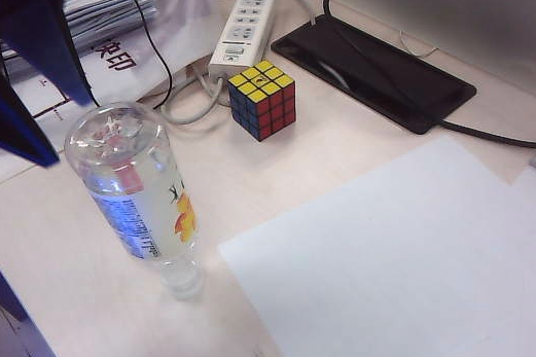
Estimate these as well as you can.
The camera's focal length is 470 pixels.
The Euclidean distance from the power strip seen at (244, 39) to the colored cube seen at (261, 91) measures 13.3 centimetres.
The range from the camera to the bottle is 29.0 centimetres.
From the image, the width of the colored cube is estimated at 8.9 centimetres.
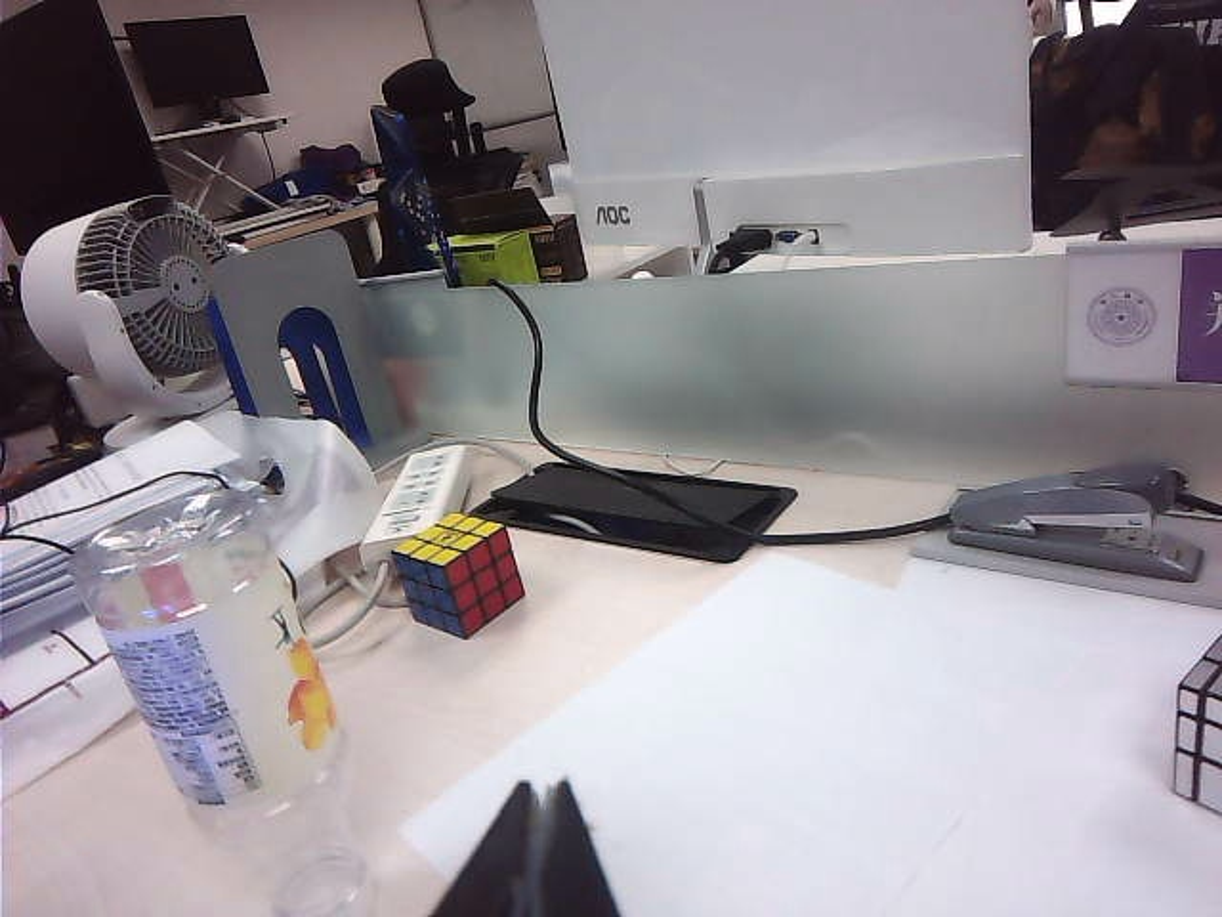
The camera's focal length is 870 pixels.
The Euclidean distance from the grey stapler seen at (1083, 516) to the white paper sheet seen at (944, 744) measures 18.0 centimetres.
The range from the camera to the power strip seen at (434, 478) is 74.9 centimetres.
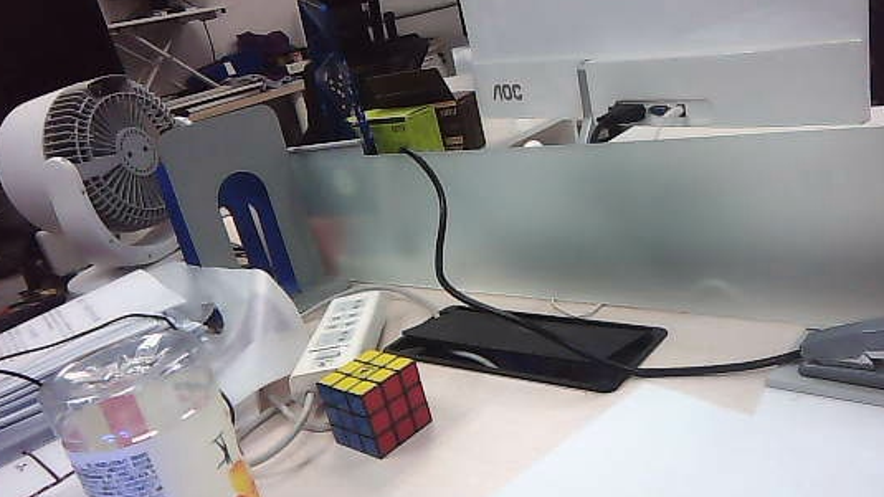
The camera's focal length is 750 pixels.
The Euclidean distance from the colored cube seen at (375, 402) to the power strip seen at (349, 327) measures 17.9 centimetres.
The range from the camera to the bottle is 30.0 centimetres.
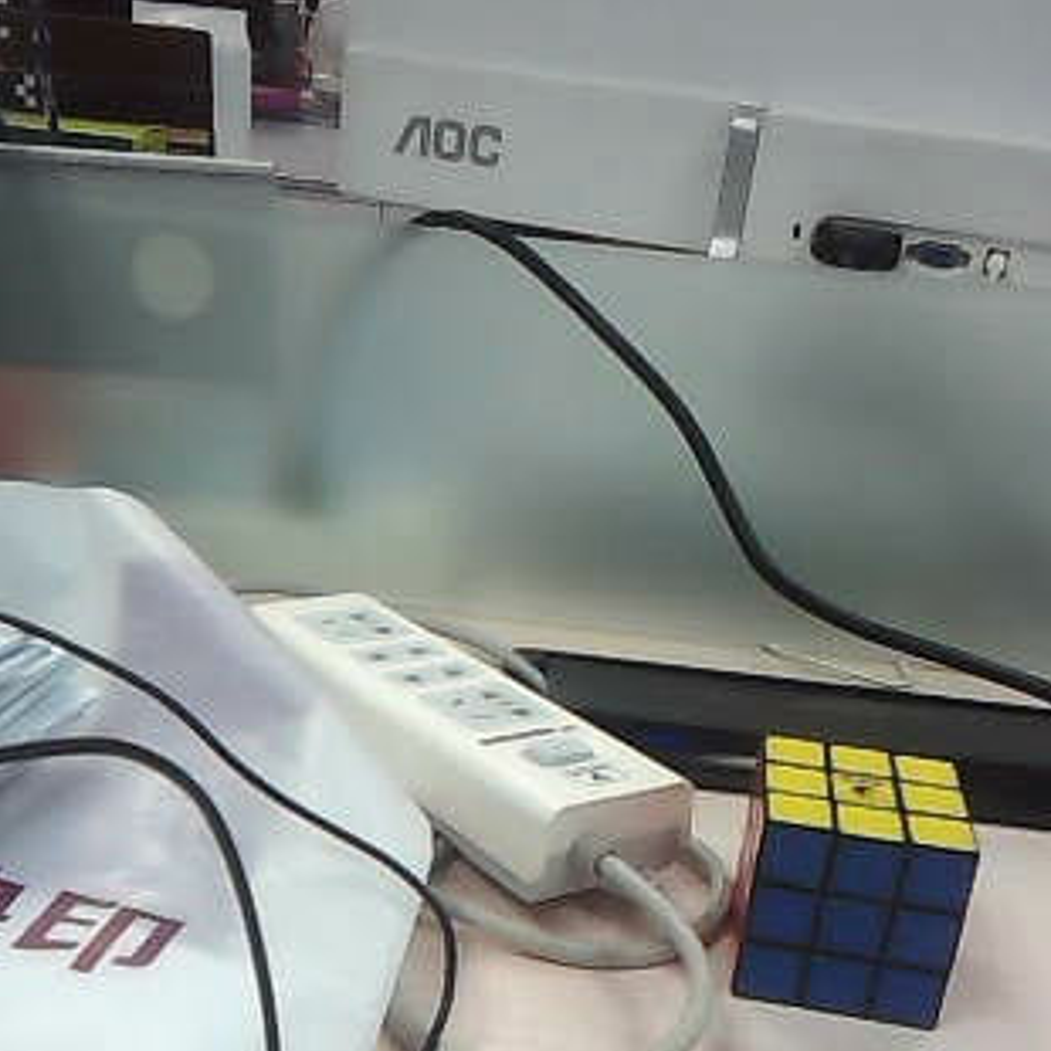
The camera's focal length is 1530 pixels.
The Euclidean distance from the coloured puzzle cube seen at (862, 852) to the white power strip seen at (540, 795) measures 9.2 centimetres.
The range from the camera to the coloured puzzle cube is 41.4 centimetres.
